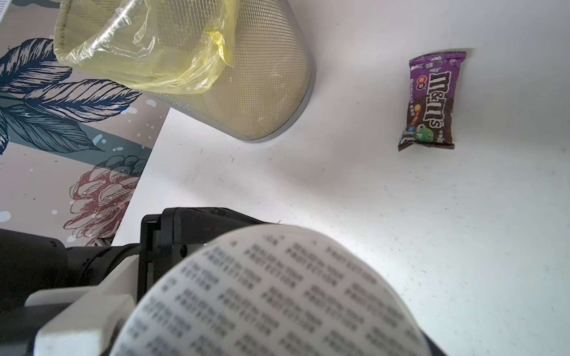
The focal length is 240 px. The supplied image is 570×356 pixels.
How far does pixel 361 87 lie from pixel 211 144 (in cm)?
31.6

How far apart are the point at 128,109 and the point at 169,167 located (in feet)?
0.67

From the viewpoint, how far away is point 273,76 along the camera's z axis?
34.2 centimetres

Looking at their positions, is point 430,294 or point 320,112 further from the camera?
point 320,112

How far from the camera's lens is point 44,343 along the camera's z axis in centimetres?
6.9

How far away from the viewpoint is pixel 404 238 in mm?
308

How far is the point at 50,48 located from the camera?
0.47 metres

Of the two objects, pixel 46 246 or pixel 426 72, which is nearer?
pixel 46 246

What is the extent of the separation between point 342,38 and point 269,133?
19.5cm

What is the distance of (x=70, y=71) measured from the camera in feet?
1.65

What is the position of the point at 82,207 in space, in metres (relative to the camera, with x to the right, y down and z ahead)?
(-0.526, 0.070, 0.603)

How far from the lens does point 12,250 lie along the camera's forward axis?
0.430 feet

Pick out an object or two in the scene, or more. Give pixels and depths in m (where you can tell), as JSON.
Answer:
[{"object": "purple candy packet", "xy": [430, 101], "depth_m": 0.304}, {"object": "silver lid", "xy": [265, 315]}]

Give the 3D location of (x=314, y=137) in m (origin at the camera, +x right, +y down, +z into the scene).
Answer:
(0.047, -0.063, 0.400)

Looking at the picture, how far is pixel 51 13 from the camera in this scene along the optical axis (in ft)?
1.49

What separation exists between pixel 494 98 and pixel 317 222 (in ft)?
0.84

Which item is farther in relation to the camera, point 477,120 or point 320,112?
point 320,112

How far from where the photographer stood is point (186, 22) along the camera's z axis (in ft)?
0.70
